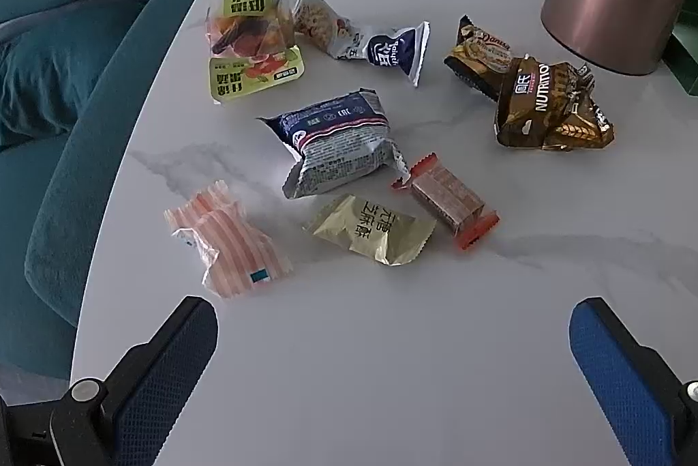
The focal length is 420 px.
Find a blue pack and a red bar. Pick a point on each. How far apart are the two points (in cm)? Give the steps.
Blue pack: at (336, 144), depth: about 23.3 cm
Red bar: at (445, 202), depth: about 23.7 cm
Gap in the image plane: about 7.0 cm
Depth gap = 23.7 - 23.3 = 0.4 cm
Straight-line distance = sqrt(gap in the image plane^2 + depth gap^2) = sqrt(7.0^2 + 0.4^2) = 7.0 cm
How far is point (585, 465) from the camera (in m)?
0.16
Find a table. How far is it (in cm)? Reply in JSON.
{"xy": [387, 403], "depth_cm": 18.2}
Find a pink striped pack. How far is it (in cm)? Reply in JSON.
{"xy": [226, 242], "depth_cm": 20.7}
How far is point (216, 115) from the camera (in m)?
0.30
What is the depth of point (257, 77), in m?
0.28
